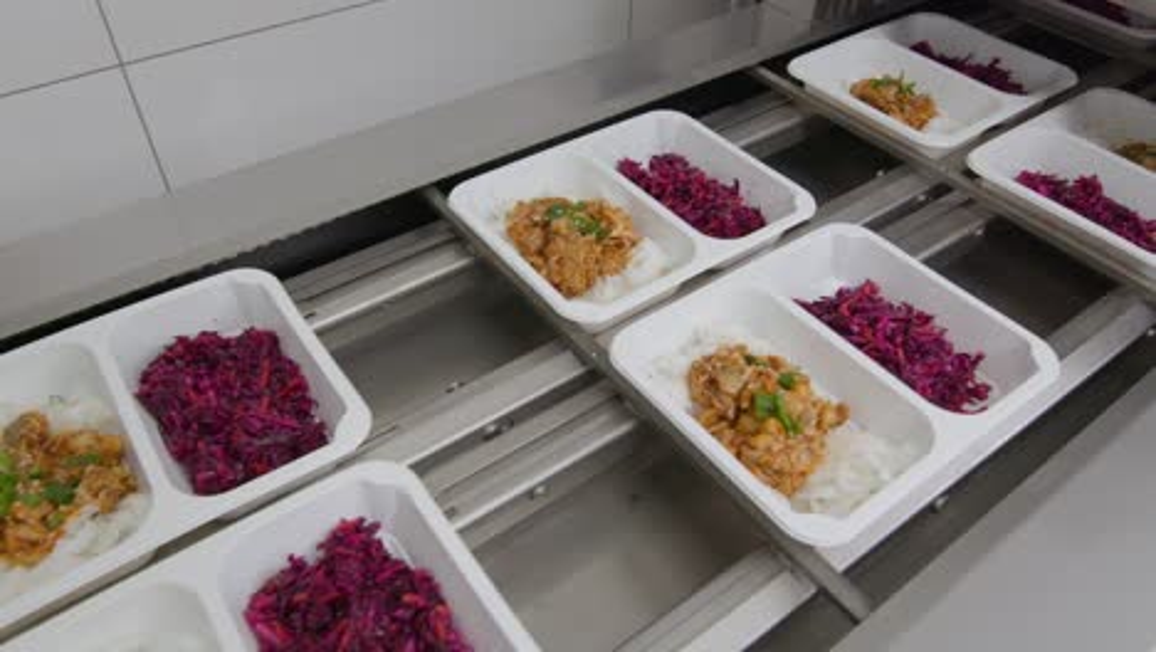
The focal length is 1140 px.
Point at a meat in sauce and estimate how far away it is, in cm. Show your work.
Location: (764, 413)
Endpoints: (700, 359), (821, 463)
Apparent span = sqrt((821 - 700)^2 + (463 - 359)^2) = 160 px
Real span ≈ 7.8 cm
Depth = focal length * real span / apparent span = 1140 * 7.8 / 160 = 55.6 cm
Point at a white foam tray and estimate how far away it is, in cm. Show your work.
Location: (838, 364)
Endpoints: (616, 339), (1046, 384)
Apparent span = sqrt((1046 - 616)^2 + (384 - 339)^2) = 432 px
Real span ≈ 22.9 cm
Depth = focal length * real span / apparent span = 1140 * 22.9 / 432 = 60.4 cm
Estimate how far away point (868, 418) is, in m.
0.582
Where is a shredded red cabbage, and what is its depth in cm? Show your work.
Location: (905, 344)
Endpoints: (796, 300), (986, 398)
Apparent span = sqrt((986 - 796)^2 + (398 - 300)^2) = 214 px
Real span ≈ 11.4 cm
Depth = focal length * real span / apparent span = 1140 * 11.4 / 214 = 60.7 cm
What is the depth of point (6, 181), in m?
0.805
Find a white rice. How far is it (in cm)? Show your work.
Location: (843, 443)
Endpoints: (682, 346), (885, 485)
Apparent span = sqrt((885 - 682)^2 + (485 - 346)^2) = 246 px
Real span ≈ 11.9 cm
Depth = focal length * real span / apparent span = 1140 * 11.9 / 246 = 55.1 cm
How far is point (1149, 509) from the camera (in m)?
0.533
